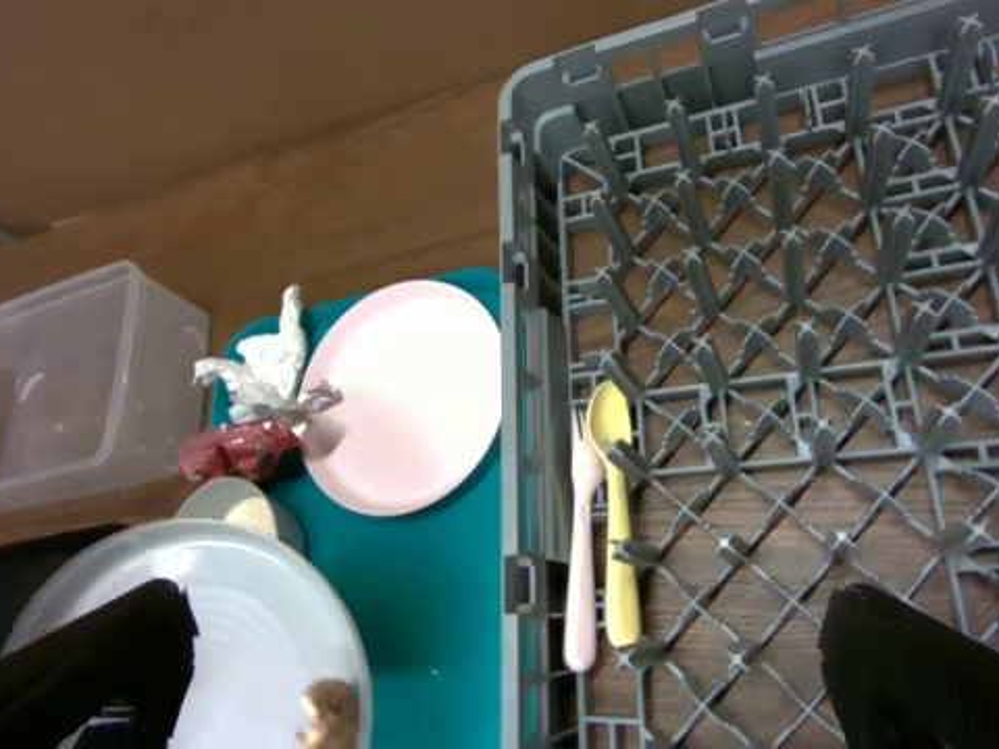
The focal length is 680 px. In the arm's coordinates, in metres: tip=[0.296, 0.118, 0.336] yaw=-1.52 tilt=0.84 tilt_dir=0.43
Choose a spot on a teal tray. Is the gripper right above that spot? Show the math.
Teal tray: pixel (413, 569)
Going straight down, the gripper lands at: (733, 611)
Gap right in the picture ~ -0.218 m
Gap up in the picture ~ 0.027 m
Picture right, in the arm's axes = (cos(yaw), sin(yaw)) = (cos(-1.52), sin(-1.52)) = (0.051, -0.999)
Picture up, in the arm's axes = (-sin(yaw), cos(yaw)) = (0.999, 0.051)
Move = gap right * picture right + gap up * picture up = -0.218 * (0.051, -0.999) + 0.027 * (0.999, 0.051) = (0.016, 0.219) m
New position = tip + move = (0.296, 0.118) + (0.016, 0.219) = (0.312, 0.337) m
Distance to move = sqrt(0.016**2 + 0.219**2) = 0.220 m
Lined up (within 0.02 m)? 0.220 >= 0.02, so no
